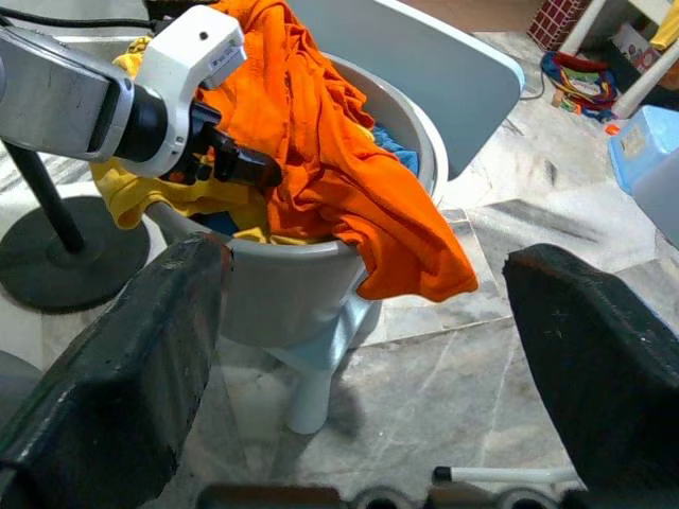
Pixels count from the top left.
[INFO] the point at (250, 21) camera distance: 425 millimeters.
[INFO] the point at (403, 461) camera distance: 854 millimeters.
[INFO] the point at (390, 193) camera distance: 351 millimeters.
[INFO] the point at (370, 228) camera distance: 359 millimeters.
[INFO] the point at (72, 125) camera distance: 233 millimeters.
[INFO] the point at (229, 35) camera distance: 282 millimeters.
